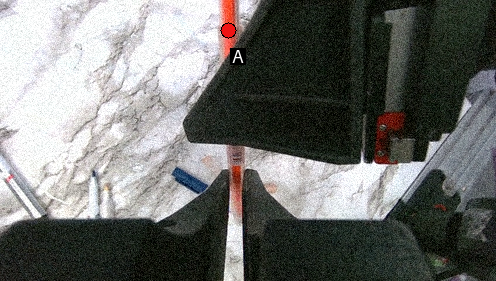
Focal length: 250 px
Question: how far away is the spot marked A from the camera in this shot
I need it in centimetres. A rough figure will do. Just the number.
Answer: 12

